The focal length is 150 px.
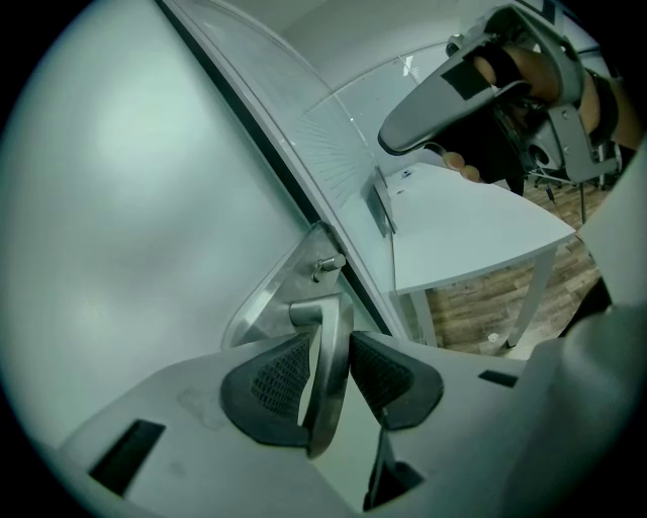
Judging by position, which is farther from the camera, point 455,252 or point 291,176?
point 455,252

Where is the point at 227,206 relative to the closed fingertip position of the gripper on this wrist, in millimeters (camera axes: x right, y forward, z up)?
(-103, 19, 102)

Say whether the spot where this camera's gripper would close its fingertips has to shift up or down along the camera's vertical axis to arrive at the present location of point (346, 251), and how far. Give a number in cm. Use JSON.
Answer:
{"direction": "up", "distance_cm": 6.2}

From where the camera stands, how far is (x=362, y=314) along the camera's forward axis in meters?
0.28

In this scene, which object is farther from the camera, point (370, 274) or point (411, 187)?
point (411, 187)

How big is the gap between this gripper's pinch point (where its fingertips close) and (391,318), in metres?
0.28

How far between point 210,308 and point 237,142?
0.19 meters

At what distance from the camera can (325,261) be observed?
0.17m

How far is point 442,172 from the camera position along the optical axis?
3.413ft

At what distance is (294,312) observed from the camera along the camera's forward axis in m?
0.13

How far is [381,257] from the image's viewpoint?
48.1 centimetres

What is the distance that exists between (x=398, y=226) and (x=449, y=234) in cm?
27.2

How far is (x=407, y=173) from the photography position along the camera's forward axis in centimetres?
158.9

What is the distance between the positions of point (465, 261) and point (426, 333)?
35.1 cm

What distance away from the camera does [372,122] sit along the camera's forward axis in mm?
1830

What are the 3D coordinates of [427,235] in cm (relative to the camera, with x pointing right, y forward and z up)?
(39.8, 54.2, 8.7)

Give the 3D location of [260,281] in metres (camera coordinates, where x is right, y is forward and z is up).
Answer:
(-0.064, 0.139, -0.024)

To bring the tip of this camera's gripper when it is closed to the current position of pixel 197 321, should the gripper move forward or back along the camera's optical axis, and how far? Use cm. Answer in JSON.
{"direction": "back", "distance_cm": 2.5}

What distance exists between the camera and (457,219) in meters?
0.51

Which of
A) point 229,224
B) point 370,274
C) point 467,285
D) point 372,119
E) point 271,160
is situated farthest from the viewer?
point 372,119

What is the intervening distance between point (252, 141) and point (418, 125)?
0.20 m

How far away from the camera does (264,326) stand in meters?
0.12

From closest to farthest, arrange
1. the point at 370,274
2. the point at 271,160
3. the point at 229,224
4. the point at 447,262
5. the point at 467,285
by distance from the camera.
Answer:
the point at 229,224 < the point at 271,160 < the point at 370,274 < the point at 447,262 < the point at 467,285

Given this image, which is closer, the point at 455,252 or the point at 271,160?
the point at 271,160

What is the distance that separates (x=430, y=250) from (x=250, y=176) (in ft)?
1.81

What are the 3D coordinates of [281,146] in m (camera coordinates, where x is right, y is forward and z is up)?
(-0.058, 0.168, 0.143)

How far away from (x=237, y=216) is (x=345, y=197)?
35.0 centimetres
